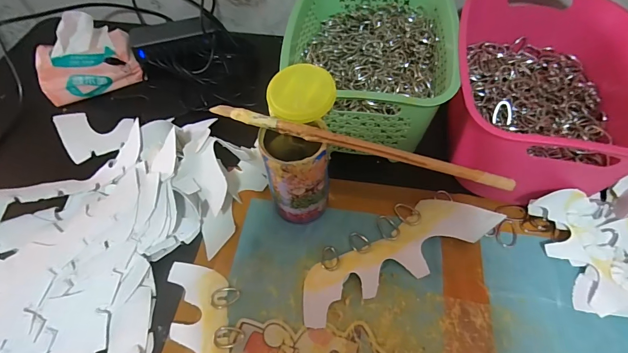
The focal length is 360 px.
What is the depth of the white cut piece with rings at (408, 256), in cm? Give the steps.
Edge pixels: (305, 326), (495, 211)
Actual size ≈ 23.1 cm
Size in pixels = sqrt((495 - 305)^2 + (326 - 211)^2) = 222 px
Distance from the camera = focal length * actual size / size in pixels = 360 * 23.1 / 222 = 37.5 cm
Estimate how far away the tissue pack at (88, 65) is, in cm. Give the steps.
Edge pixels: (34, 65), (129, 36)
Actual size ≈ 14.7 cm
Size in pixels = sqrt((129 - 34)^2 + (65 - 36)^2) = 99 px
Distance from the camera = focal length * actual size / size in pixels = 360 * 14.7 / 99 = 53.5 cm
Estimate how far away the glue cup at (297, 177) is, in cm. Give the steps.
Edge pixels: (281, 134), (281, 217)
Actual size ≈ 8.8 cm
Size in pixels = 217 - 134 = 83 px
Distance from the camera = focal length * actual size / size in pixels = 360 * 8.8 / 83 = 38.2 cm
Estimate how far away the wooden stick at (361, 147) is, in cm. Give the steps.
Edge pixels: (211, 107), (515, 186)
Actual size ≈ 27.3 cm
Size in pixels = sqrt((515 - 211)^2 + (186 - 107)^2) = 314 px
Distance from the camera = focal length * actual size / size in pixels = 360 * 27.3 / 314 = 31.3 cm
